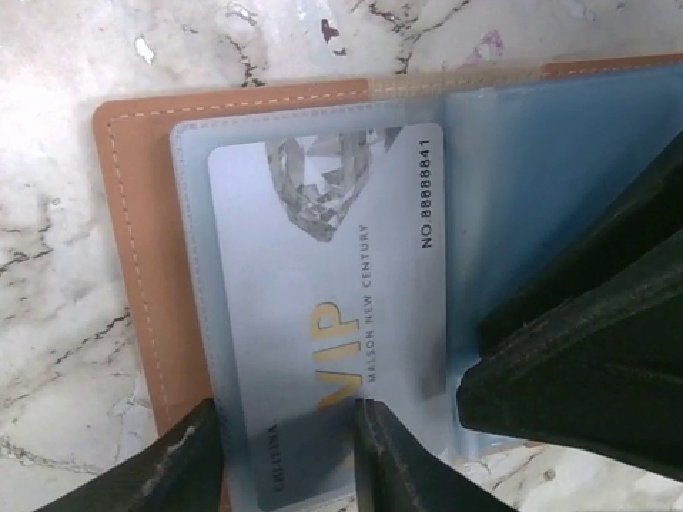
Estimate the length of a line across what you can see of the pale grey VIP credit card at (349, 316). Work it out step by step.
Actual span ≈ 5.3 cm
Opposite edges: (231, 330), (445, 305)
Apparent span = √((445 − 231)² + (330 − 305)²) = 215 px
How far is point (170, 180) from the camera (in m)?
0.13
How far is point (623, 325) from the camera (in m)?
0.11
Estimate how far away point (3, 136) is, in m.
0.12
